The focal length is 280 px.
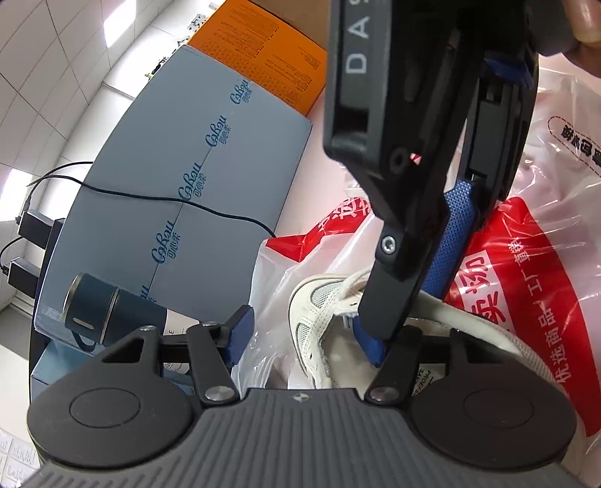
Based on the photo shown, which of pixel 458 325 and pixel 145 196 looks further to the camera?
pixel 145 196

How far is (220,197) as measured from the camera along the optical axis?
37.6cm

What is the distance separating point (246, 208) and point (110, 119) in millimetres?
3989

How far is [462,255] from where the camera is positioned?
108 millimetres

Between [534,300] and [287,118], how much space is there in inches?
17.58

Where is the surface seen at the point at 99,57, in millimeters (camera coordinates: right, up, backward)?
(-2472, 2301, -2178)

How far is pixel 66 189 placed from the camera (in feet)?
9.215

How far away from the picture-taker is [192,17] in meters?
3.144

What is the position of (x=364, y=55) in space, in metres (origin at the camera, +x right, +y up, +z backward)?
(0.011, 0.033, -0.040)

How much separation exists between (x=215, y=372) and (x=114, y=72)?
4544 millimetres

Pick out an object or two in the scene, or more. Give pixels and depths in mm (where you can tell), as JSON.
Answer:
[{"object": "crinkled red-and-clear plastic bag", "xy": [500, 293]}, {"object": "dark blue cylindrical bottle", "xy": [113, 319], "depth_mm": 223}, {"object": "low white canvas-and-mesh sneaker", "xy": [319, 330]}]

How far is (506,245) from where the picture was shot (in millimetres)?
138

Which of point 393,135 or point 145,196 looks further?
point 145,196

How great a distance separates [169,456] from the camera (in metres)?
0.038

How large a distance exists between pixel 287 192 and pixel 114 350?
15.32 inches

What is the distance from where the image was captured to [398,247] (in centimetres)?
6.9

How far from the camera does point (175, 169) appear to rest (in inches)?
13.46

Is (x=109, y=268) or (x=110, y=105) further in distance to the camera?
(x=110, y=105)
